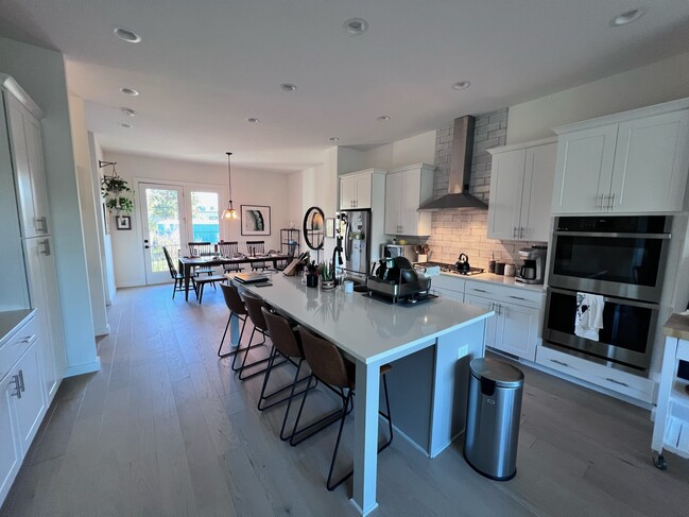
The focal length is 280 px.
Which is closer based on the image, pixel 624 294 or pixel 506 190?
pixel 624 294

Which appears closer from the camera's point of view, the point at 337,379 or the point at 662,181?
the point at 337,379

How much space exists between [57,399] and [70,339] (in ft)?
1.80

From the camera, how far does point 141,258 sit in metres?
6.16

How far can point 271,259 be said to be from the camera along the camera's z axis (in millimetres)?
5948

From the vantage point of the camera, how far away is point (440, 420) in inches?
69.7

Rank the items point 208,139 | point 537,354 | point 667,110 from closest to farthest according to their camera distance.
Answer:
point 667,110
point 537,354
point 208,139

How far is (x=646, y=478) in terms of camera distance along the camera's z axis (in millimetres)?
1637

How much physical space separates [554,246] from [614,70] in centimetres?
158

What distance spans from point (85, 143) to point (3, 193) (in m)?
2.09

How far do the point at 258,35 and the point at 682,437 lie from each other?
3.82m

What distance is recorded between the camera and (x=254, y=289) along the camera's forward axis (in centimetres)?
249

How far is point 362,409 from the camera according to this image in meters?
1.37

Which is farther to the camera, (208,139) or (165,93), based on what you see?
(208,139)

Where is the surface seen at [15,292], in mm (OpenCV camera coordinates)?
(-2203, 227, 1900)

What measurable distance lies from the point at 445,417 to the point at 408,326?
2.32 feet

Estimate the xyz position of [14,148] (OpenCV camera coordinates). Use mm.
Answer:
(-2141, -716, 1840)

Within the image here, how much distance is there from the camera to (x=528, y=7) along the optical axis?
172 centimetres

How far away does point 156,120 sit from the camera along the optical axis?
379 cm

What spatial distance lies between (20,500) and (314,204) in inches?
244

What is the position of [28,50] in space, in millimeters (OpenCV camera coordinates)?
(-2469, -1624, 2215)

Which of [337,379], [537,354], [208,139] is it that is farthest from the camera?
[208,139]

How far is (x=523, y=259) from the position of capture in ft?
9.98
